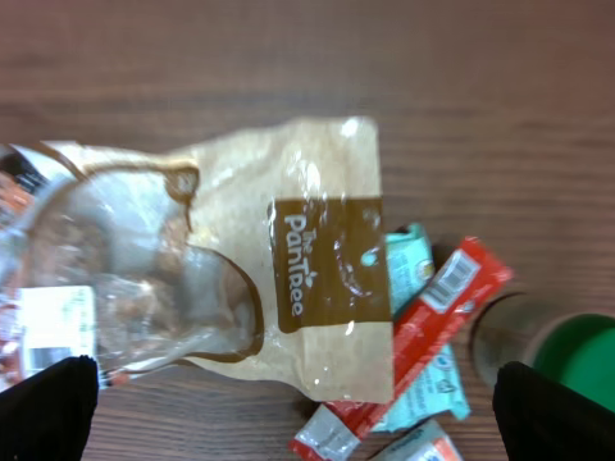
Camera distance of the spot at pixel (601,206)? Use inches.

10.9

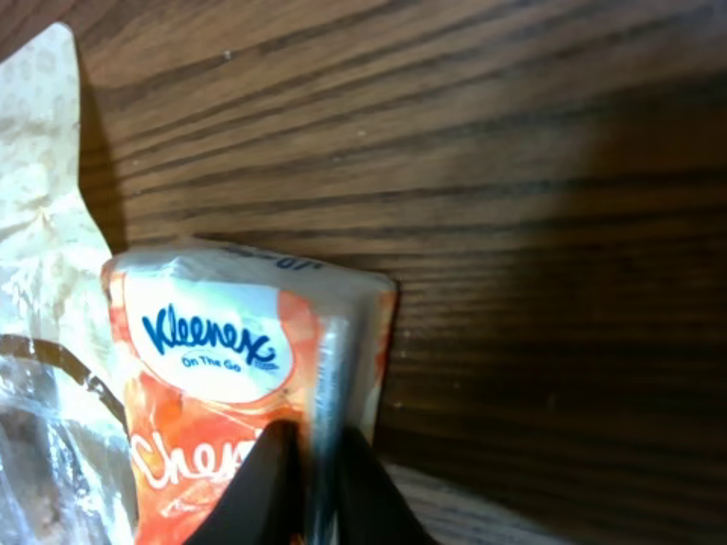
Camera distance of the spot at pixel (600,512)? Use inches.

3.3

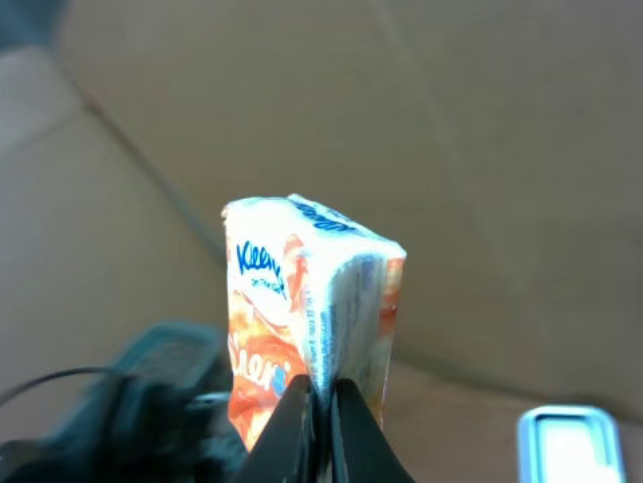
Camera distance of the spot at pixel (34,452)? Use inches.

14.3

